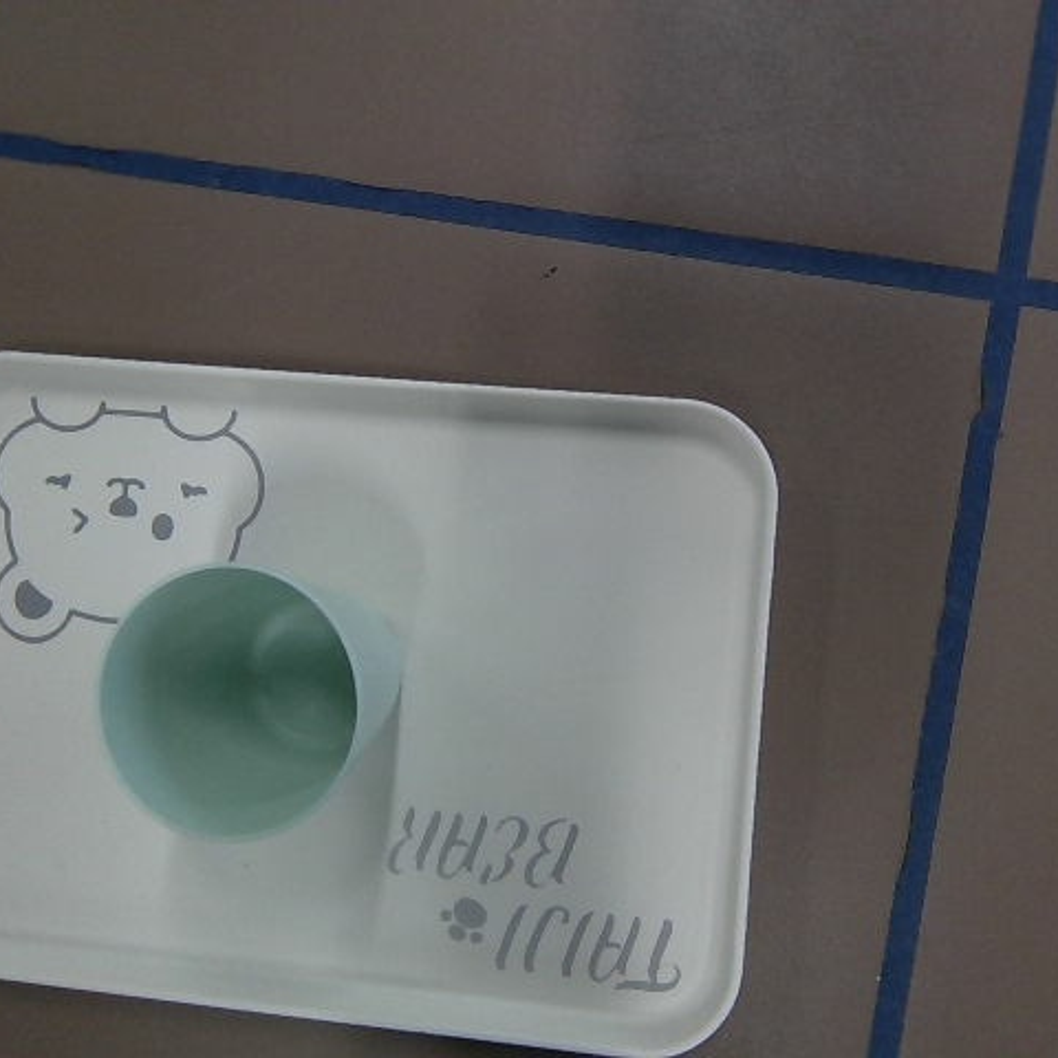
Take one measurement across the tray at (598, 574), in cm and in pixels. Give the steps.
Physical size ≈ 22.3 cm
Edges: (299, 1016), (357, 378)
Size in the image = sqrt((357 - 299)^2 + (1016 - 378)^2) = 641 px
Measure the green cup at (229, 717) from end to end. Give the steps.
Physical size ≈ 8.1 cm
Edges: (229, 567), (229, 838)
Size in the image = 838 - 567 = 271 px
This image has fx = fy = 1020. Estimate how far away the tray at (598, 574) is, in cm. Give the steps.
Depth = focal length * physical size / size in the image = 1020 * 22.3 / 641 = 35.5 cm
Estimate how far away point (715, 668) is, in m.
0.351
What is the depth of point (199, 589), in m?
0.309
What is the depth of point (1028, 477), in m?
0.348
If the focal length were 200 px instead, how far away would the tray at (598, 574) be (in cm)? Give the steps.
Depth = focal length * physical size / size in the image = 200 * 22.3 / 641 = 7.0 cm
